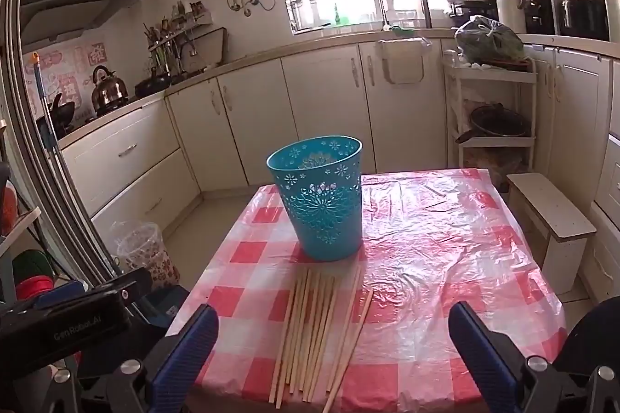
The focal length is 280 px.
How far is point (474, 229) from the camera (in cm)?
42.0
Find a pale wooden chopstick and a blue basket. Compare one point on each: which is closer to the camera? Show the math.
Pale wooden chopstick: pixel (350, 352), depth ≈ 28.9 cm
Blue basket: pixel (316, 173), depth ≈ 33.3 cm
Compare the depths: 28.9 < 33.3
Closer to the camera: pale wooden chopstick
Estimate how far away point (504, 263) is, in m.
0.343
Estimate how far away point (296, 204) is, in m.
0.371
